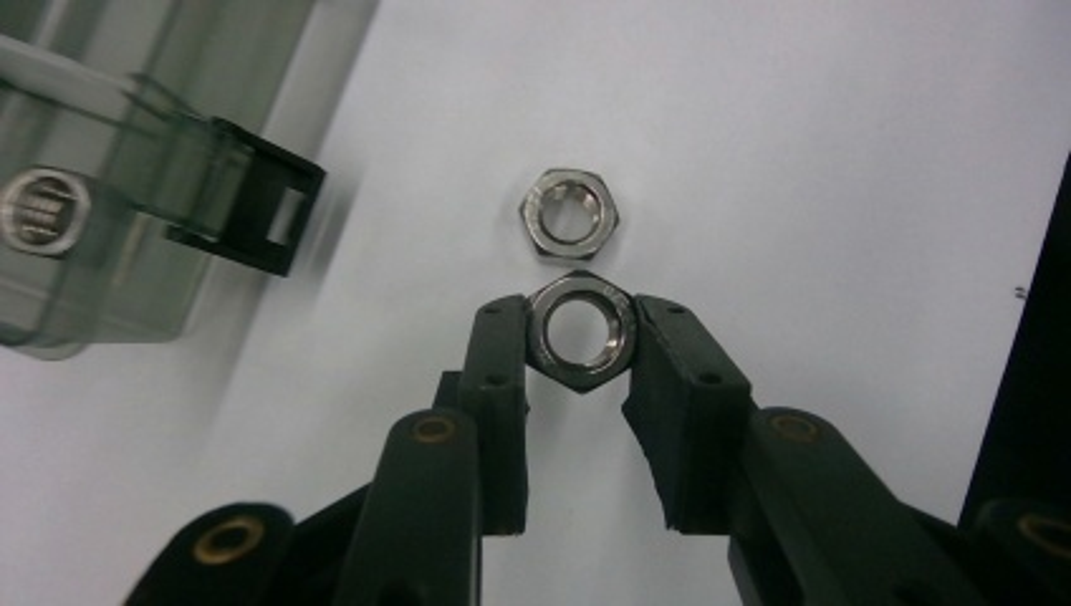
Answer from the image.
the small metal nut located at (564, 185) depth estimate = 127 millimetres
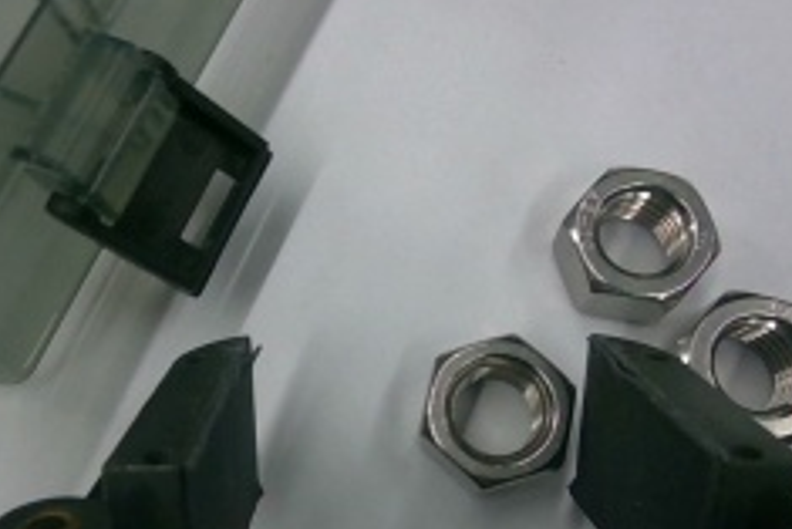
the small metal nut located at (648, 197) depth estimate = 111 millimetres
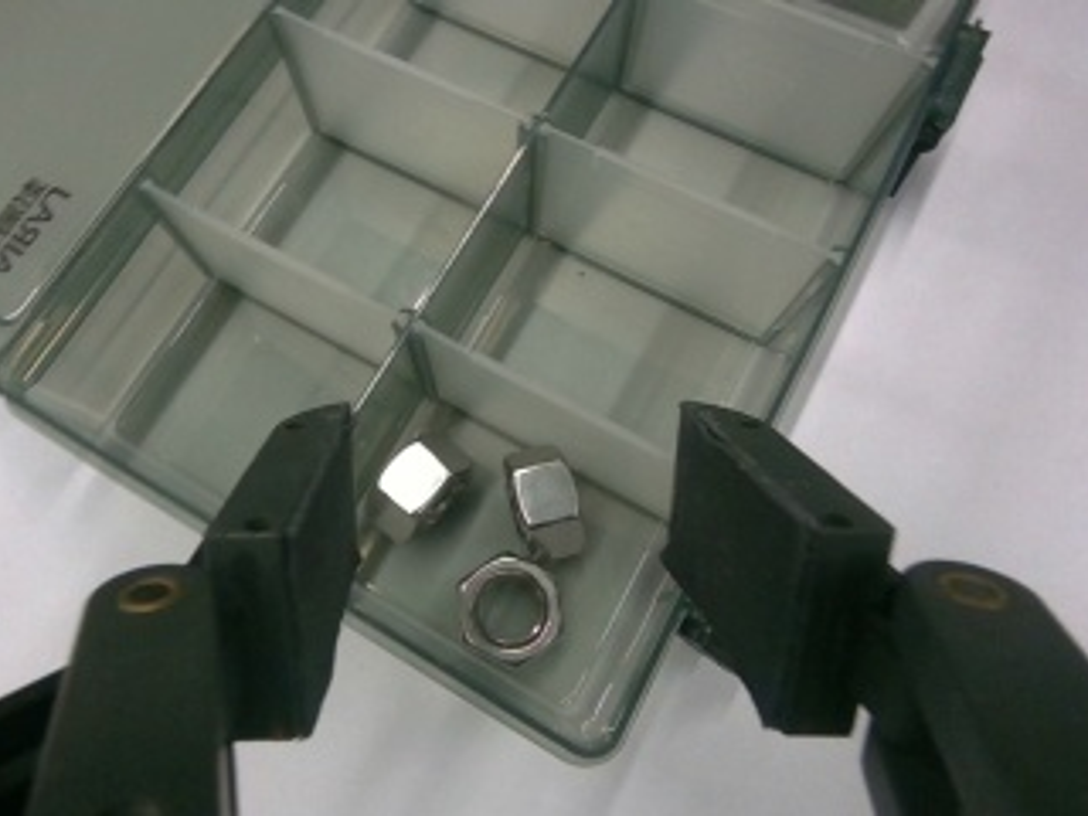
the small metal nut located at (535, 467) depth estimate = 156 millimetres
